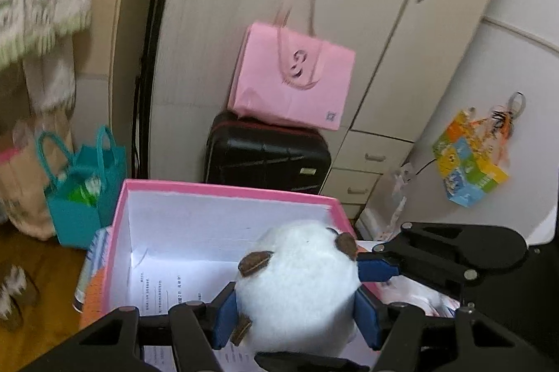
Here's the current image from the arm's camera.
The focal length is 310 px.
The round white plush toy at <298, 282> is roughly 5.7 centimetres across.
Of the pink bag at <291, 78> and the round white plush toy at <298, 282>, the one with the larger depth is the pink bag.
